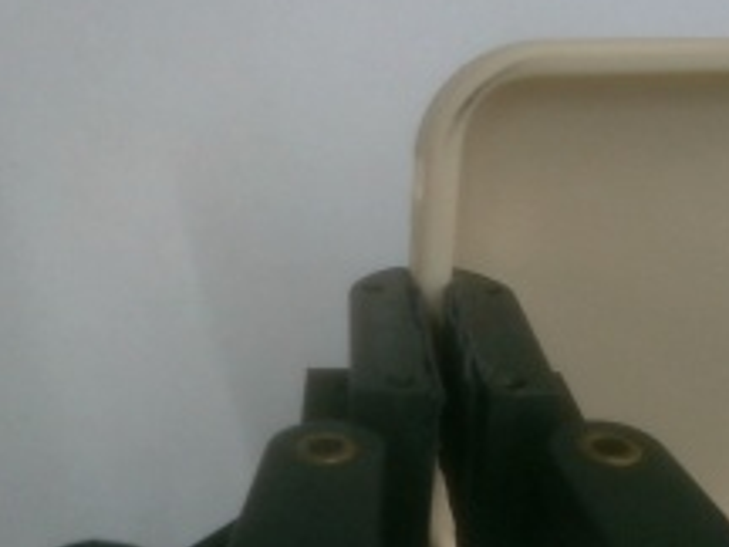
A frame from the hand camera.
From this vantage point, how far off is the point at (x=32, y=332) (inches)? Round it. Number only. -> 6
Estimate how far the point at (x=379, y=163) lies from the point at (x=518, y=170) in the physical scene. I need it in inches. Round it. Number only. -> 3
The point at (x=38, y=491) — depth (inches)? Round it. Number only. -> 6
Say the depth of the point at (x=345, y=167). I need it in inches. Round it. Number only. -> 7
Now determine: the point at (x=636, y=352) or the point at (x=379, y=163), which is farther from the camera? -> point at (x=379, y=163)
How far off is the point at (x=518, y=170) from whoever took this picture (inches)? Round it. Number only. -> 5
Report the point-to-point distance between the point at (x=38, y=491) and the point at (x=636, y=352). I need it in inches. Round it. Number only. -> 5
